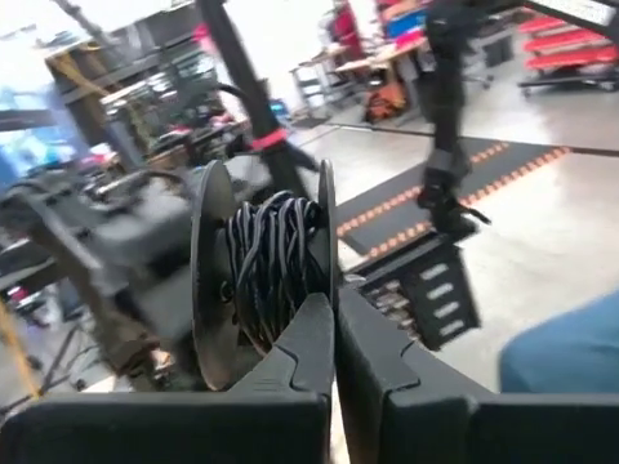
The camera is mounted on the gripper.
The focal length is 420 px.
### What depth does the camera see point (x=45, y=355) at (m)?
2.81 meters

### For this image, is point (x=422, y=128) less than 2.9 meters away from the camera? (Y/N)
N

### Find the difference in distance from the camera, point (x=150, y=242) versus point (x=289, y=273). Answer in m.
0.15 meters

